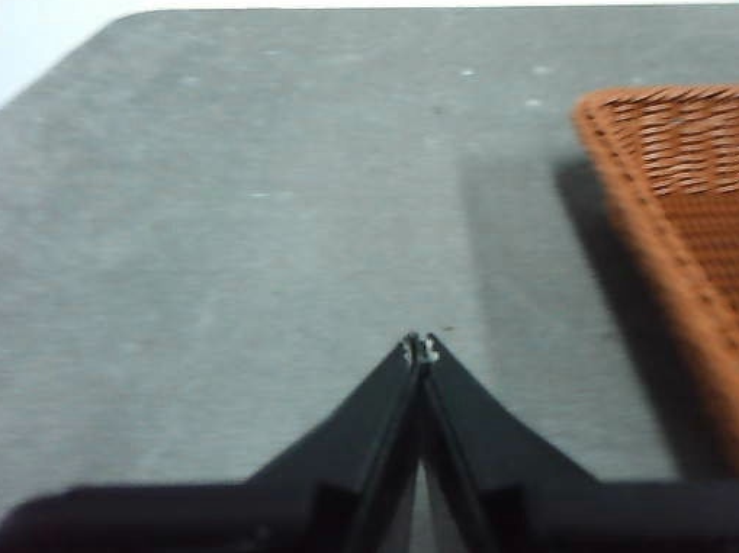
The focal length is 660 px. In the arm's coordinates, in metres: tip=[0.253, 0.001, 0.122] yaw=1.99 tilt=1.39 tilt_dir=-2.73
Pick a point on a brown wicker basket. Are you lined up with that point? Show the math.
Brown wicker basket: pixel (707, 170)
Spot straight below the gripper: below the picture
Offset right in the picture ≈ 0.170 m
Offset up in the picture ≈ 0.246 m
Picture right, in the arm's axes = (cos(yaw), sin(yaw)) = (cos(1.99), sin(1.99)) = (-0.407, 0.913)
Picture up, in the arm's axes = (-sin(yaw), cos(yaw)) = (-0.913, -0.407)
Move = offset right · picture right + offset up · picture up = 0.170 · (-0.407, 0.913) + 0.246 · (-0.913, -0.407) = (-0.294, 0.055) m
New position = tip + move = (0.253, 0.001) + (-0.294, 0.055) = (-0.041, 0.056) m
Distance to move = √((-0.294)² + 0.055²) = 0.299 m
Lined up (within 0.02 m)? 0.299 ≥ 0.02, so no
